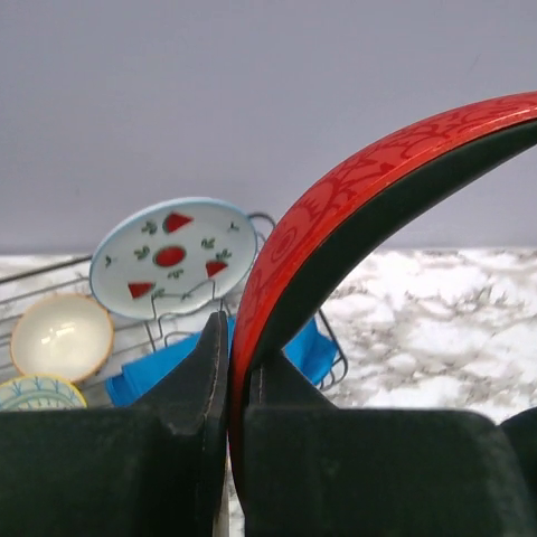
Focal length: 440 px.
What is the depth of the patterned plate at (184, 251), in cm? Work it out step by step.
Physical size ≈ 20.2 cm
Edge pixels: (90, 285), (255, 231)
Size in the image = √((255 - 90)² + (285 - 231)²) = 174 px
Distance from the camera = focal length · physical size / size in the image = 440 · 20.2 / 174 = 51.1 cm
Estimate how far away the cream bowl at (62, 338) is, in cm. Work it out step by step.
Physical size ≈ 11.3 cm
Edge pixels: (14, 328), (112, 344)
Size in the image = √((112 - 14)² + (344 - 328)²) = 99 px
Distance from the camera = focal length · physical size / size in the image = 440 · 11.3 / 99 = 50.2 cm
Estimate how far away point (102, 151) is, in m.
0.501
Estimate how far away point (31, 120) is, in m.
0.455
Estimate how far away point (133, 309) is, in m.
0.561
